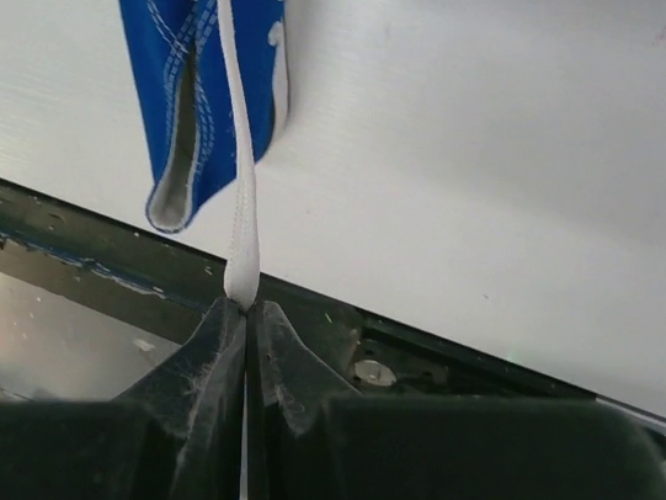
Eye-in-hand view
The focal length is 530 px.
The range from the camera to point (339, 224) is 30.6cm.
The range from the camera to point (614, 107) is 21.9cm.
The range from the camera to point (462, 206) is 27.3cm.
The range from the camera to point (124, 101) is 28.0cm.
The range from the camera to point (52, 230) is 39.5cm.
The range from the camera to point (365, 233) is 30.5cm.
